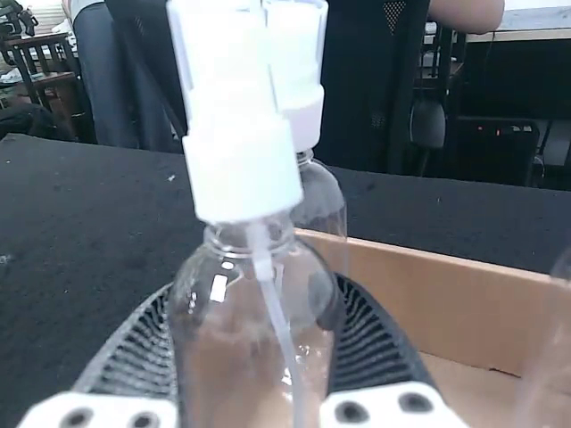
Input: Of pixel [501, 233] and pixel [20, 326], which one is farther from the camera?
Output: pixel [501, 233]
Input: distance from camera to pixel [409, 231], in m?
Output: around 0.269 metres
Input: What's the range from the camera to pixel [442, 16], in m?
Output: around 0.829 metres
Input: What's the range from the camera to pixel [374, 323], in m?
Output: around 0.101 metres
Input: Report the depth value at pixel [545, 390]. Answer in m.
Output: around 0.157 metres
